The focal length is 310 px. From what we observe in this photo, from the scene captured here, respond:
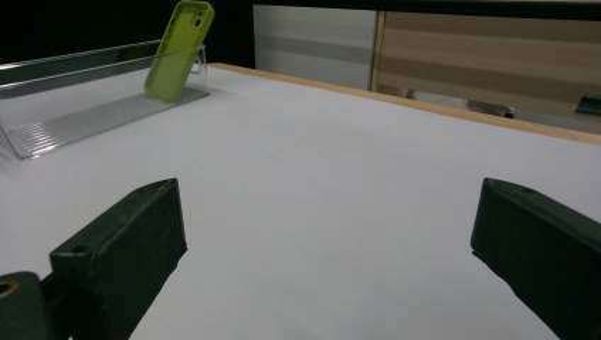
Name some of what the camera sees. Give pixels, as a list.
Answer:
- phone case [179, 48]

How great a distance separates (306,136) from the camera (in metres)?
0.353

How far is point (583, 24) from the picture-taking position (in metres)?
1.029

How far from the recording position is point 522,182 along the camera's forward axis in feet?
0.891

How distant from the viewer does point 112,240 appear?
61mm

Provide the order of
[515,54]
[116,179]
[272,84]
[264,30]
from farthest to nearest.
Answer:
[264,30], [515,54], [272,84], [116,179]

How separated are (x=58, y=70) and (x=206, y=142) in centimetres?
22.1

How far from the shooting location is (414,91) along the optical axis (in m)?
1.728

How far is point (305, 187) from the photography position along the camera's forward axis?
0.268m

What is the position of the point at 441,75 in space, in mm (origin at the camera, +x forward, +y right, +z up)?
(1358, 626, 416)

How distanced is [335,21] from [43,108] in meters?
1.412

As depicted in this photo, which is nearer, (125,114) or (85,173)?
(85,173)

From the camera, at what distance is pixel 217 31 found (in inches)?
54.96

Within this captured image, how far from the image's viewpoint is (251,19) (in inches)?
60.97

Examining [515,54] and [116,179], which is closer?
[116,179]

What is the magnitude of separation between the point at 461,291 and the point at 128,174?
284 millimetres

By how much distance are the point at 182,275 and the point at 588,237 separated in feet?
0.622

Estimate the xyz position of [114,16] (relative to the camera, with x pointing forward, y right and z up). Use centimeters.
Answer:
(100.9, -61.4, 50.7)
